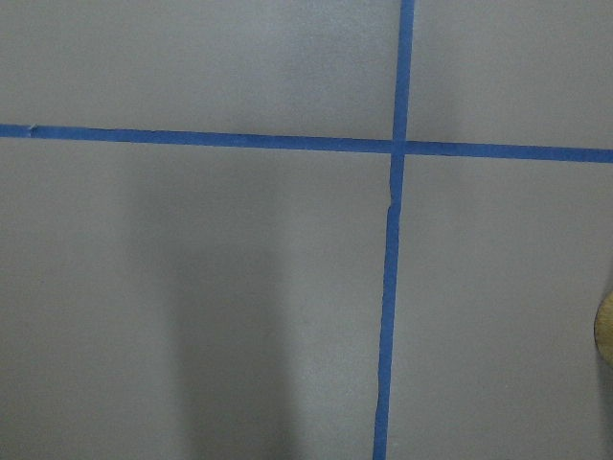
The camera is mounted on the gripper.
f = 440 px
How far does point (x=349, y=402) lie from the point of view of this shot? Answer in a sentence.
That's 0.347 m.
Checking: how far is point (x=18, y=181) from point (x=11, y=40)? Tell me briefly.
Around 0.109 m, point to point.
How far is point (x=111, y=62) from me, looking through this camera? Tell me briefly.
0.340 m, roughly.
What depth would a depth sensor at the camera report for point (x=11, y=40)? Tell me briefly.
Close to 0.342 m.
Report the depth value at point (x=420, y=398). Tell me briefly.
0.344 m or so.
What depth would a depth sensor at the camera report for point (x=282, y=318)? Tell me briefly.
Depth: 0.346 m.
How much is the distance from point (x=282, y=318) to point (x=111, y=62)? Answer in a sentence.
I'd say 0.237 m.
